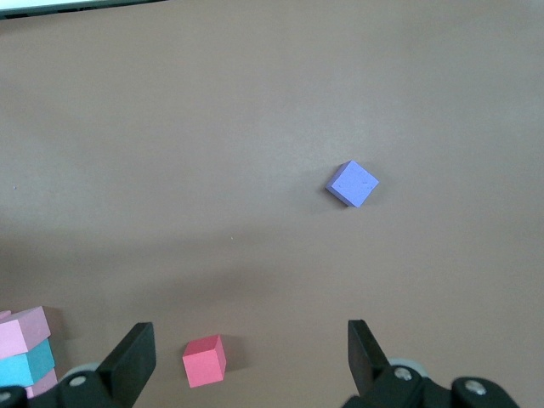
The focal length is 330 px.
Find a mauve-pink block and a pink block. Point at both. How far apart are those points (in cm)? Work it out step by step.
Mauve-pink block: at (44, 382), depth ≈ 59.3 cm
Pink block: at (205, 361), depth ≈ 57.4 cm
Difference across the image ≈ 30.0 cm
Depth difference = 59.3 - 57.4 = 1.9 cm
Straight-line distance = sqrt(difference across the image^2 + depth difference^2) = sqrt(30.0^2 + 1.9^2) = 30.1 cm
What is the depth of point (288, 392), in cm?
64.1
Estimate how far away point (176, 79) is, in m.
0.606
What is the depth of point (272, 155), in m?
0.616
